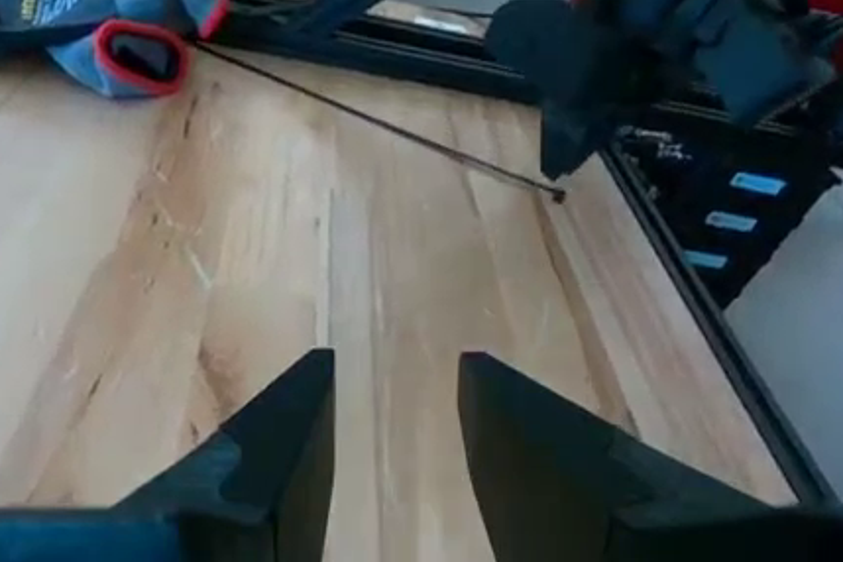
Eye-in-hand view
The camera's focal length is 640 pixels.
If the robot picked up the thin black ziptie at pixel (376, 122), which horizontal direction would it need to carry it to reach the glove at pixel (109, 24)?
left
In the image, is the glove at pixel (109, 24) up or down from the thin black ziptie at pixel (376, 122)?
up
